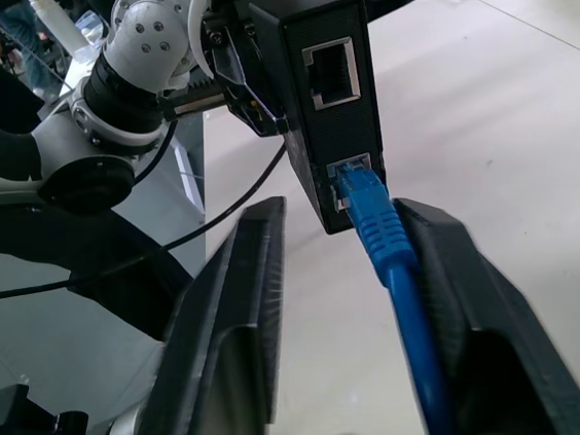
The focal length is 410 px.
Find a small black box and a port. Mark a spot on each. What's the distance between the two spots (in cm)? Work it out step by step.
Small black box: at (311, 29), depth ≈ 9.5 cm
Port: at (329, 62), depth ≈ 10.0 cm
Difference in the image plane ≈ 0.8 cm
Depth difference = 10.0 - 9.5 = 0.5 cm
Total distance = √(difference in the image plane² + depth difference²) = √(0.8² + 0.5²) = 0.9 cm
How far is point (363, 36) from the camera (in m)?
0.10
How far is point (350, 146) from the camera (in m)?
0.11
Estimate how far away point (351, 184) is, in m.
0.10
